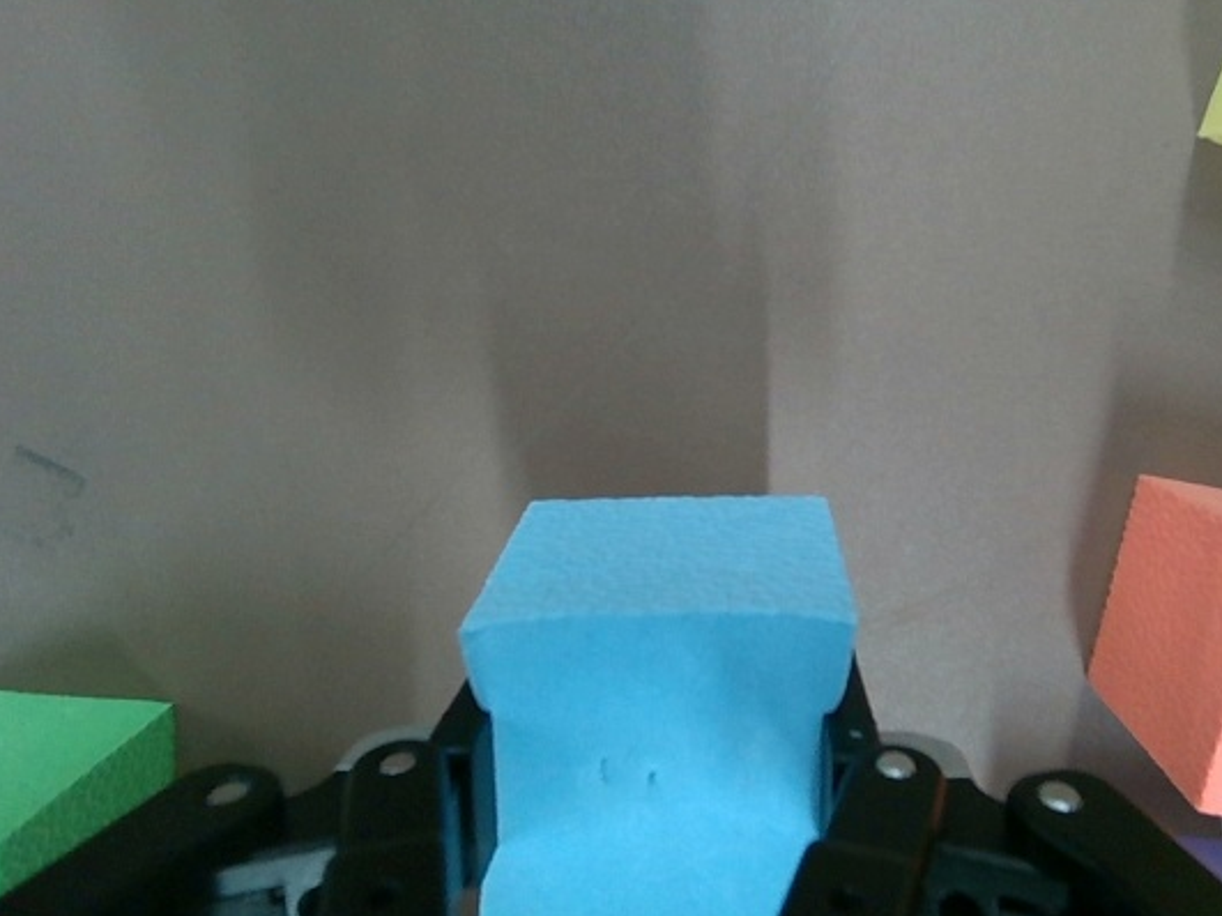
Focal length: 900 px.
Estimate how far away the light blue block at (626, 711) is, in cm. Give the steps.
Real span: about 5.0 cm
Edge pixels: (489, 711), (829, 711)
Span in pixels = 829 - 489 = 340 px
Depth = focal length * real span / span in pixels = 900 * 5.0 / 340 = 13.2 cm
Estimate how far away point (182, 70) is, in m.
0.221
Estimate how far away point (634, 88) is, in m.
0.222
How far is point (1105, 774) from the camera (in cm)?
24.8
